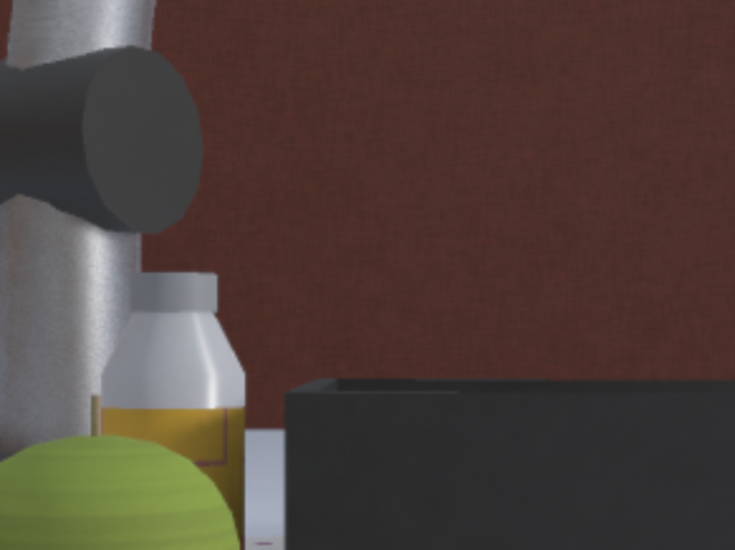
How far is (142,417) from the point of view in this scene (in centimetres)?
53.5

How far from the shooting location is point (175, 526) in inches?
14.67

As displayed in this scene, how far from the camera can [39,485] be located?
0.372 meters

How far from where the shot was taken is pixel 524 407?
0.432 meters

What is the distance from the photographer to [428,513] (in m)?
0.430

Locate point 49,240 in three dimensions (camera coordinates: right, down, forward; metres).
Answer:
(-0.160, -0.016, 0.822)

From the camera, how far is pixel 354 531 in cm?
43.0

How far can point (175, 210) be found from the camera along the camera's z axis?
33.56 inches

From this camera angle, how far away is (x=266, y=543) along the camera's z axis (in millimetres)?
717

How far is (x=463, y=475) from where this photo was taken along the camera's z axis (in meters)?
0.431
